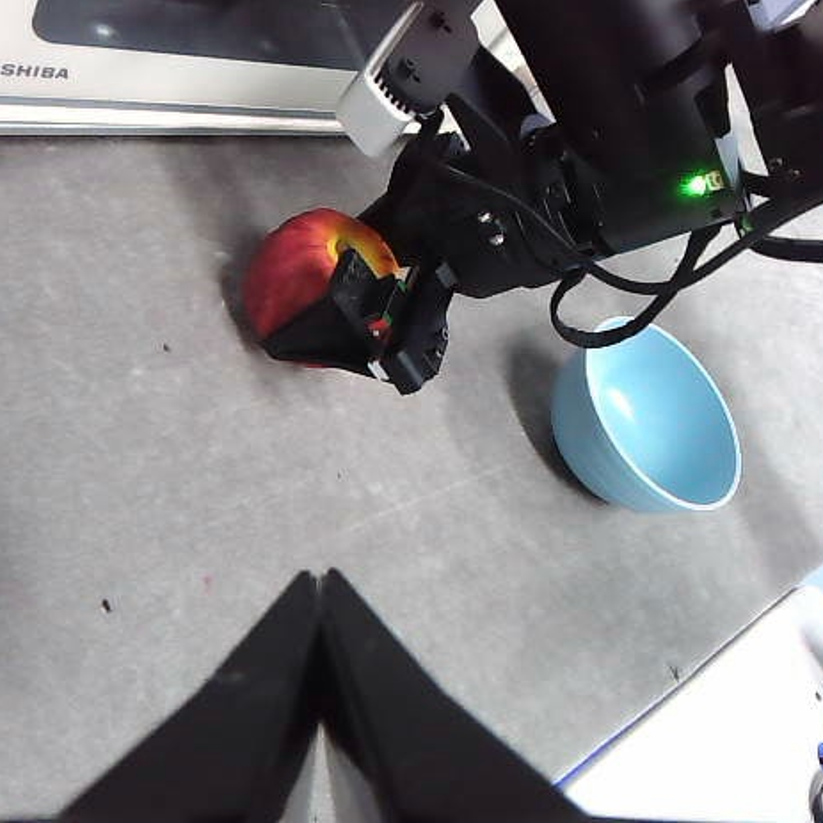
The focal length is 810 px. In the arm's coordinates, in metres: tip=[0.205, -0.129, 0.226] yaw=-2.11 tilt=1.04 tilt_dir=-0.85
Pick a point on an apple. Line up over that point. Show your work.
Apple: at (297, 258)
Going straight down, the gripper lands at: (50, 797)
Gap right in the picture: about 0.057 m
Gap up in the picture: about 0.213 m
Picture right, in the arm's axes = (cos(yaw), sin(yaw)) = (cos(-2.11), sin(-2.11)) = (-0.513, -0.858)
Picture up, in the arm's axes = (-sin(yaw), cos(yaw)) = (0.858, -0.513)
Move = gap right * picture right + gap up * picture up = 0.057 * (-0.513, -0.858) + 0.213 * (0.858, -0.513) = (0.154, -0.158) m
Goal = tip + move = (0.205, -0.129) + (0.154, -0.158) = (0.359, -0.287) m
Length of the move = sqrt(0.154^2 + (-0.158)^2) = 0.221 m
Lined up already (within 0.02 m)? 0.221 >= 0.02, so no
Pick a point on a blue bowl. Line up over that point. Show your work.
Blue bowl: at (646, 432)
Going straight down, the gripper lands at: (50, 797)
Gap right in the picture: about 0.330 m
Gap up in the picture: about 0.228 m
Picture right, in the arm's axes = (cos(yaw), sin(yaw)) = (cos(-2.11), sin(-2.11)) = (-0.513, -0.858)
Picture up, in the arm's axes = (-sin(yaw), cos(yaw)) = (0.858, -0.513)
Move = gap right * picture right + gap up * picture up = 0.330 * (-0.513, -0.858) + 0.228 * (0.858, -0.513) = (0.026, -0.400) m
Goal = tip + move = (0.205, -0.129) + (0.026, -0.400) = (0.231, -0.529) m
Length of the move = sqrt(0.026^2 + (-0.400)^2) = 0.401 m
Lined up already (within 0.02 m)? 0.401 >= 0.02, so no
